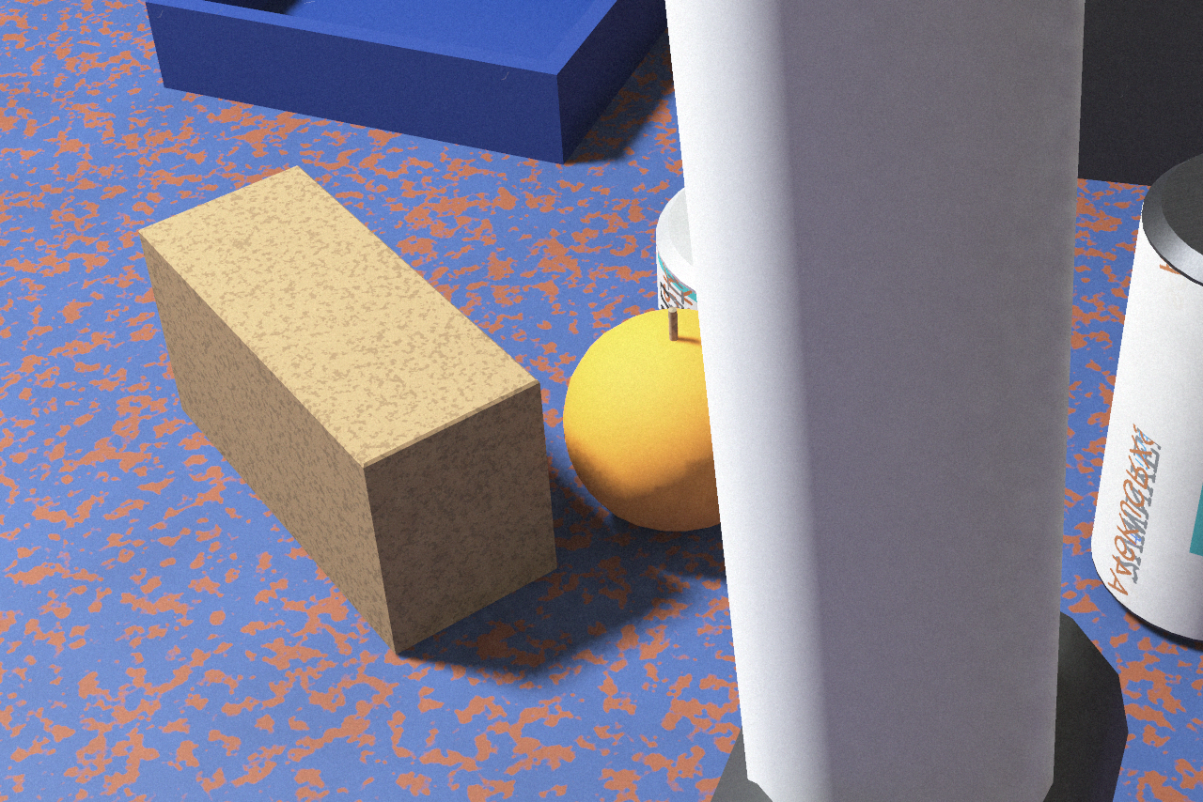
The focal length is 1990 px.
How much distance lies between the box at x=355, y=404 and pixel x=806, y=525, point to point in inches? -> 9.6
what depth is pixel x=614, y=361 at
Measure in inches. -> 21.7
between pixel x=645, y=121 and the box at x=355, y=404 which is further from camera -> pixel x=645, y=121
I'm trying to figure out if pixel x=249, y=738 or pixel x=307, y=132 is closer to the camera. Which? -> pixel x=249, y=738
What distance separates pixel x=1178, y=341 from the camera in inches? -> 18.8
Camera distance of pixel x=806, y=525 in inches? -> 11.6
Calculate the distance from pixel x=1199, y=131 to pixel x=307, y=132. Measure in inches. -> 12.7
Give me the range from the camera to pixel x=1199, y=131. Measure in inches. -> 26.7
